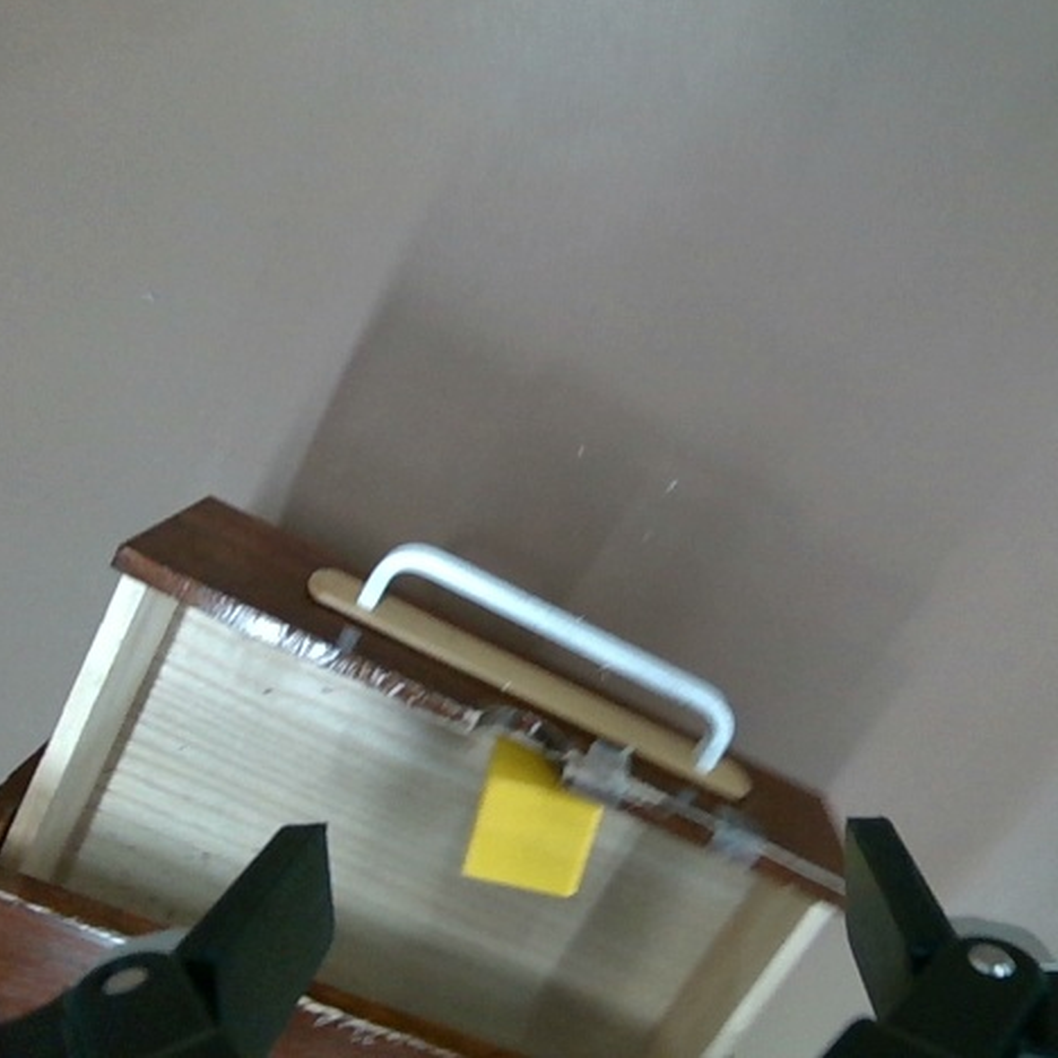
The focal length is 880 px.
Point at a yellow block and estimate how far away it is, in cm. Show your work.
Pixel: (534, 833)
Edge pixels: (481, 806), (594, 835)
Span in the image = √((594 - 481)² + (835 - 806)²) = 117 px
True span ≈ 4.8 cm
Distance from the camera = focal length · true span / span in the image = 880 · 4.8 / 117 = 36.1 cm
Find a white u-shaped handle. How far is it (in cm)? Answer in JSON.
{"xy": [428, 561], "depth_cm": 34.4}
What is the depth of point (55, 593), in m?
0.49
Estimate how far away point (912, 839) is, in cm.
57.7
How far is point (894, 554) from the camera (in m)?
0.51
